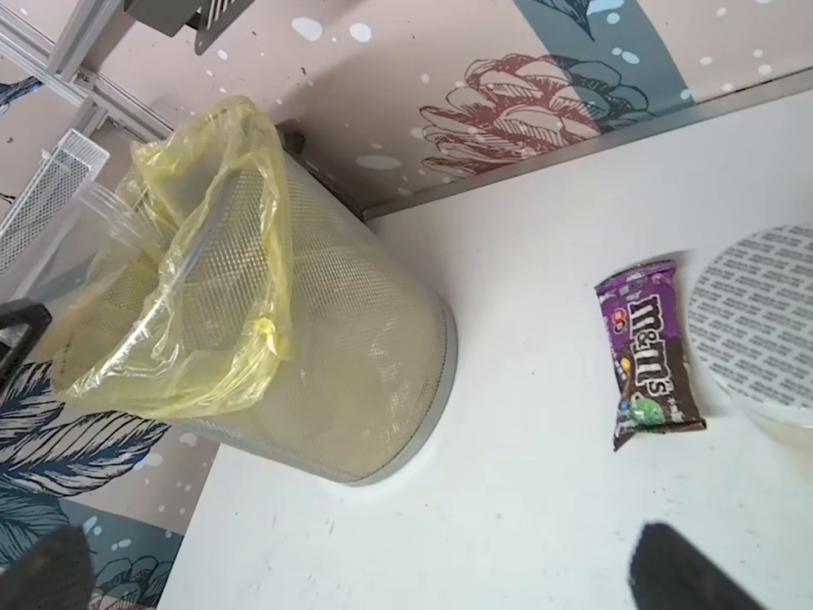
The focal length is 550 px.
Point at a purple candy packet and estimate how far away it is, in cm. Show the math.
Location: (640, 313)
Edges: (628, 269), (659, 432)
Size in pixels = √((659 - 628)² + (432 - 269)²) = 166 px
Physical size ≈ 11.7 cm
Depth = focal length · physical size / size in pixels = 550 · 11.7 / 166 = 38.8 cm
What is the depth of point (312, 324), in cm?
42.3
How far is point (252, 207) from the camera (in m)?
0.376
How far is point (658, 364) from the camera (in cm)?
36.5
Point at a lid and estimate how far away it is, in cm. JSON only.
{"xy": [810, 307], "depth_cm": 23.1}
